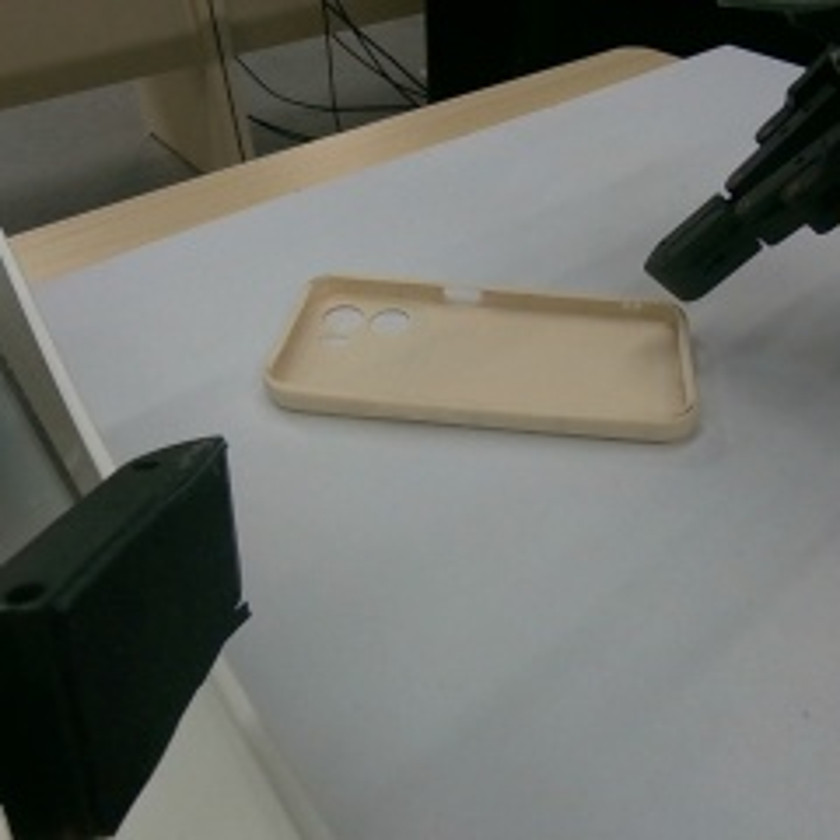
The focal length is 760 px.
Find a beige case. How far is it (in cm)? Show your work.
Pixel: (404, 351)
Edge pixels: (280, 340), (692, 374)
Span in pixels = √((692 - 280)² + (374 - 340)²) = 413 px
True span ≈ 16.9 cm
Depth = focal length × true span / span in pixels = 760 × 16.9 / 413 = 31.1 cm
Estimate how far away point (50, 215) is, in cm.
175.5
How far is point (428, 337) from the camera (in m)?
0.327
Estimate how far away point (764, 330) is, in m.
0.337
